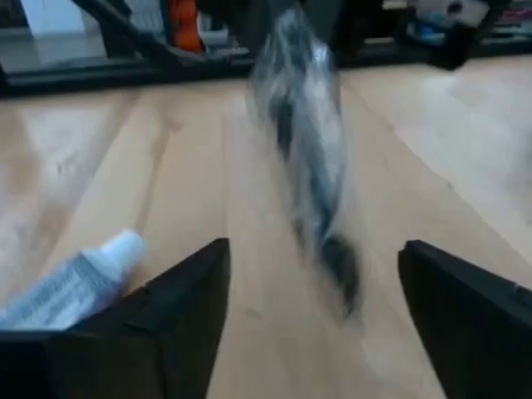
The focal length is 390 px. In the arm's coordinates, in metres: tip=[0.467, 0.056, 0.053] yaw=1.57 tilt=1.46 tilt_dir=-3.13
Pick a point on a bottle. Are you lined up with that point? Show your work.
Bottle: pixel (82, 286)
Going straight down, the gripper lands at: (316, 383)
Offset right in the picture: about -0.093 m
Offset up in the picture: about 0.033 m
Picture right, in the arm's axes = (cos(yaw), sin(yaw)) = (cos(1.57), sin(1.57)) = (0.001, 1.000)
Picture up, in the arm's axes = (-sin(yaw), cos(yaw)) = (-1.000, 0.001)
Move = offset right * picture right + offset up * picture up = -0.093 * (0.001, 1.000) + 0.033 * (-1.000, 0.001) = (-0.033, -0.093) m
Goal = tip + move = (0.467, 0.056) + (-0.033, -0.093) = (0.434, -0.037) m
Distance to move = sqrt((-0.033)^2 + (-0.093)^2) = 0.099 m
Lined up (within 0.02 m)? 0.099 >= 0.02, so no
